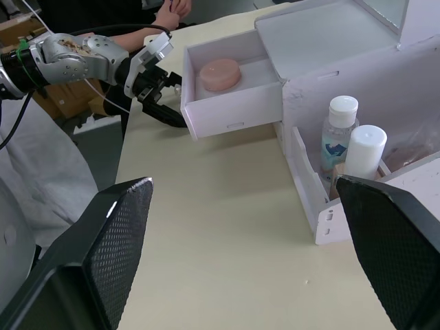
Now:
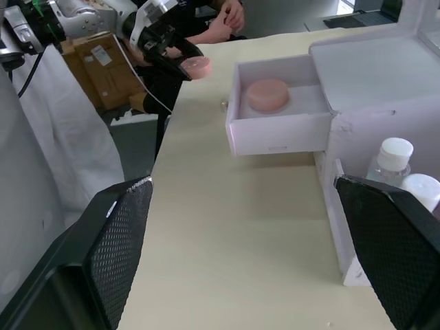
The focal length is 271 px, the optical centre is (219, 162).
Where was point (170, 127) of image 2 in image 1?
[130, 125]
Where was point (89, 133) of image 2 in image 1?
[49, 144]
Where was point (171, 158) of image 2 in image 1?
[135, 153]
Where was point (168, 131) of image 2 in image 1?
[129, 127]
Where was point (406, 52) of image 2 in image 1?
[344, 15]
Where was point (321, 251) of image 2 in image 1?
[292, 217]
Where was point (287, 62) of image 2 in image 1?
[234, 39]
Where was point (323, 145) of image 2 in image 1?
[279, 115]
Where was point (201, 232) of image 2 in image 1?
[175, 220]
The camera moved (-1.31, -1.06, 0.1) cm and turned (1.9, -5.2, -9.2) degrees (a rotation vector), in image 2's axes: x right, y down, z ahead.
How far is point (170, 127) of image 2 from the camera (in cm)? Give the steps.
Same point in image 1: (130, 125)
Lens distortion: small
With the camera's turn undone = (130, 125) rotated by (-1.9, 5.2, 9.2) degrees = (163, 123)
Disparity in x = 163 − 170 = -7 px, too small to triangulate
Depth ≈ 48.2 cm
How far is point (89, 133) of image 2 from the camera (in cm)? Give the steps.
Same point in image 1: (49, 144)
Lens distortion: small
With the camera's turn undone = (49, 144) rotated by (-1.9, 5.2, 9.2) degrees = (86, 130)
Disparity in x = 86 − 89 = -3 px, too small to triangulate
Depth ≈ 90.6 cm
